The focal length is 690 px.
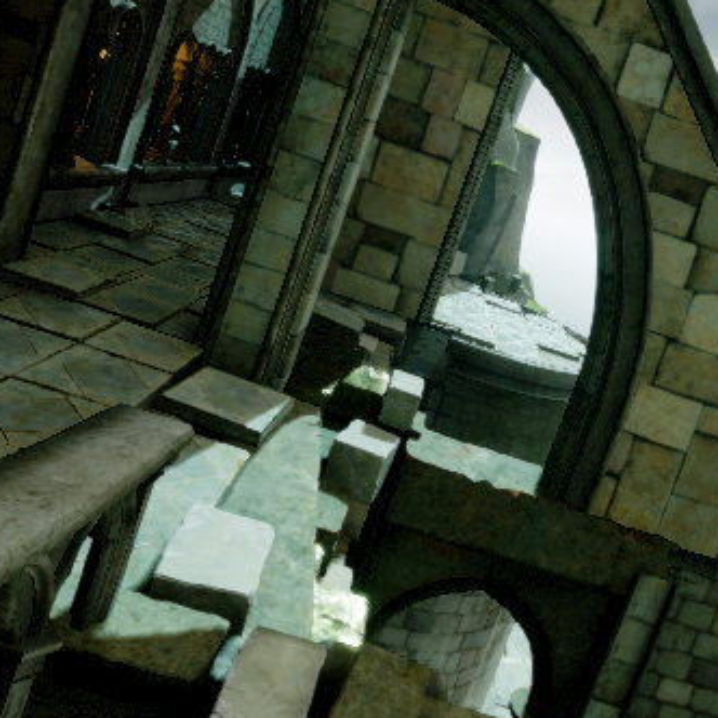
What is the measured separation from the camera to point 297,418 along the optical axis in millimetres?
7311

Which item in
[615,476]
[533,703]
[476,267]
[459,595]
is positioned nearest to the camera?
[615,476]

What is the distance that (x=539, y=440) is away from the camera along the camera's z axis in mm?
12254

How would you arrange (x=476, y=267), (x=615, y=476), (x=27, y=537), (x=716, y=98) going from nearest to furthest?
(x=27, y=537) → (x=716, y=98) → (x=615, y=476) → (x=476, y=267)

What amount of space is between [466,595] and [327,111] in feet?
31.3

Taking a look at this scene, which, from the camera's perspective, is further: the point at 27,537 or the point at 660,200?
the point at 660,200

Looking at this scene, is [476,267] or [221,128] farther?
[476,267]

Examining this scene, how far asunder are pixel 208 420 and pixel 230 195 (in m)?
11.6

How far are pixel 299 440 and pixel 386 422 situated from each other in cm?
118

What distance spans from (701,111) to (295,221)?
162 inches

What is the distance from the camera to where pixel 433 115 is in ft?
33.8

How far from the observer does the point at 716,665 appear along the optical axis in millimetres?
7609

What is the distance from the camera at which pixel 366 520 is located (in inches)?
300

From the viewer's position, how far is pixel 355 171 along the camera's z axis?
691 centimetres

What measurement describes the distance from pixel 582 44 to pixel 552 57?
1.04 feet

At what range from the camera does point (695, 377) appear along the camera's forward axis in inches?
266

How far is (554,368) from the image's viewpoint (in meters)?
11.7

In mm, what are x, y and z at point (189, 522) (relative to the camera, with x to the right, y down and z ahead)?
(-921, 891, 4476)

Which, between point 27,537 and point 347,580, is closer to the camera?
point 27,537

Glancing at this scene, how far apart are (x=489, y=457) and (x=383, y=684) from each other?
4455 mm

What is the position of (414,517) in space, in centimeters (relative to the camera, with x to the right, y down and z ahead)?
(63, 158, 752)

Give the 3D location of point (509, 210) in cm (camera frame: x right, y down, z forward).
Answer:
(405, -397, 1785)

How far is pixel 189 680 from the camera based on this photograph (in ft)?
11.6
